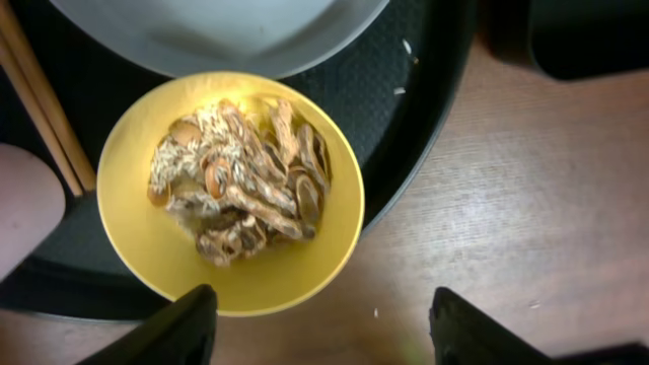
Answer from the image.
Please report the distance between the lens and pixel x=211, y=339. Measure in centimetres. 9 centimetres
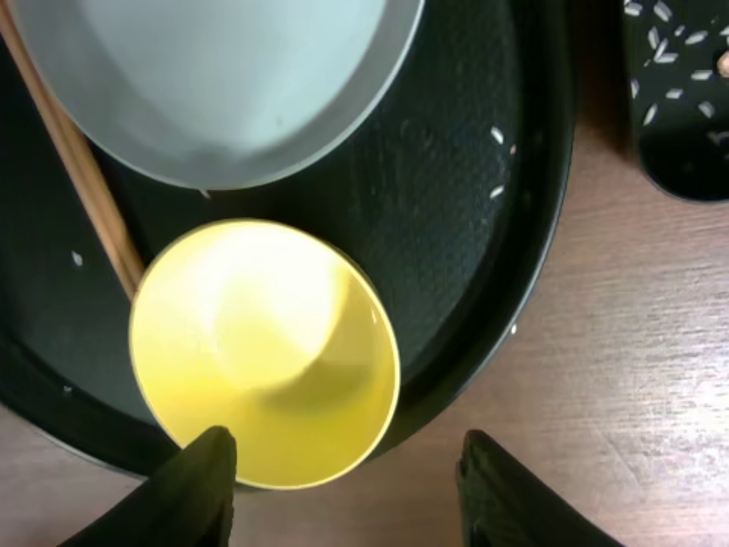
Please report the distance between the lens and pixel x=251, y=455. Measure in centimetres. 23 centimetres
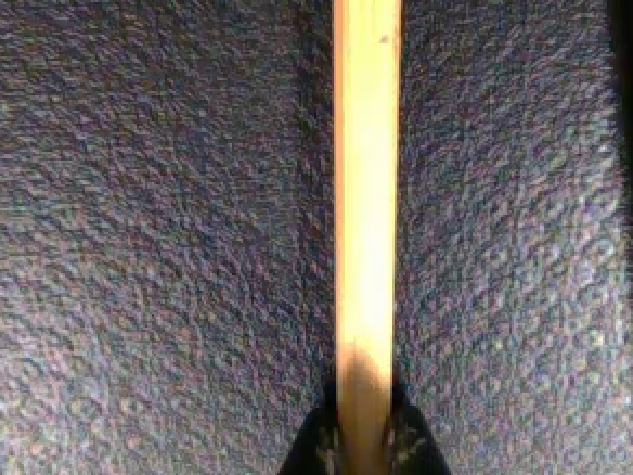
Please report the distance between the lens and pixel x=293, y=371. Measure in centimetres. 10 centimetres
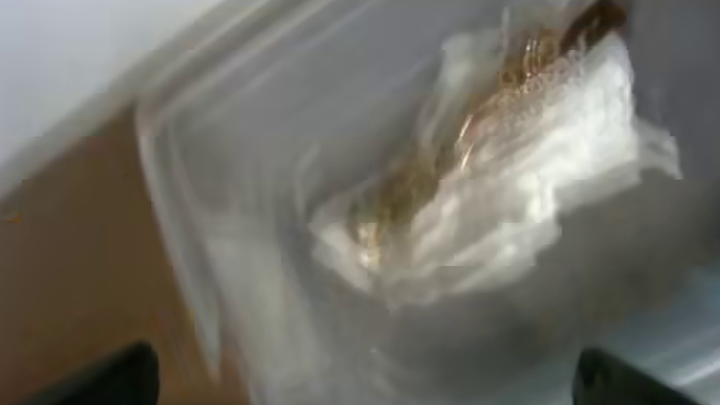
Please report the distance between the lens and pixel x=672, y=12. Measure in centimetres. 22 centimetres
